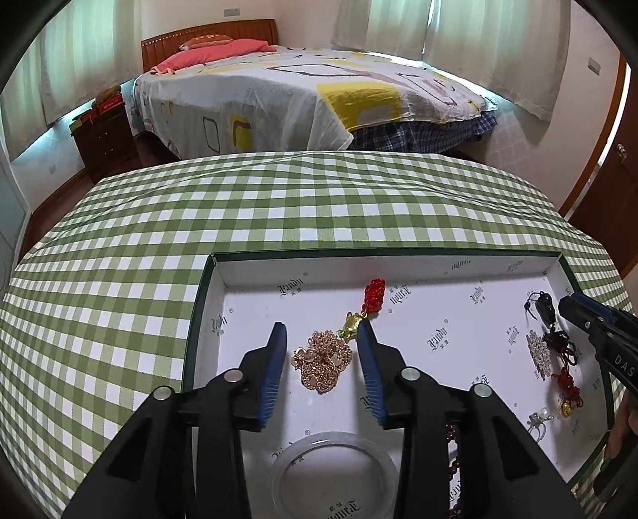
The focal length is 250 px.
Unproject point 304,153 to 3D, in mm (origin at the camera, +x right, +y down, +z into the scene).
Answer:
(-20, -148, 321)

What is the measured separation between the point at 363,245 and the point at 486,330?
123 mm

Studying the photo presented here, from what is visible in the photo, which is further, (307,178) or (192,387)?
(307,178)

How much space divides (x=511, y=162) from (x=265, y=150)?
5.167ft

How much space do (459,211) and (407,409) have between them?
221mm

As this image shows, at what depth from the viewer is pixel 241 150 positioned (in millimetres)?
523

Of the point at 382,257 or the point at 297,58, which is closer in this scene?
the point at 382,257

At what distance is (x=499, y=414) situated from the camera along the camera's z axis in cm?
4.9

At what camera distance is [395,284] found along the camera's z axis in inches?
6.77

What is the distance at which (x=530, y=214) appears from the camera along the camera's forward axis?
0.277 metres

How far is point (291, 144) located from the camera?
1.283 ft

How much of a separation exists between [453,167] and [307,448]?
40.9 centimetres

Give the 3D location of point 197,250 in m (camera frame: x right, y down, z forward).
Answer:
(-0.103, -0.008, 0.188)

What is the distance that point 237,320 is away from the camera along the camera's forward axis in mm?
151

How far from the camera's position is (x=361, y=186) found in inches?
9.92

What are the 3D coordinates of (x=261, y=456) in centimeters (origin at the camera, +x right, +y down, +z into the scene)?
(-3.2, 10.6, 9.9)

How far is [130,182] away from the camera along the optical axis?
0.303 meters

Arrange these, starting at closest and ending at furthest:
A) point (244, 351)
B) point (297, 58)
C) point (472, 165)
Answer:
point (244, 351) < point (472, 165) < point (297, 58)

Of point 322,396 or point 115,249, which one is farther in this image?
point 115,249

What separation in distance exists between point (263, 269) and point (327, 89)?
327mm

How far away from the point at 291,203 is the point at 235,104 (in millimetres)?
398

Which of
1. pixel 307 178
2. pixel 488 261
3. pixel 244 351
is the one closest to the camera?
pixel 244 351

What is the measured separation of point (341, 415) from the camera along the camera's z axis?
117 millimetres
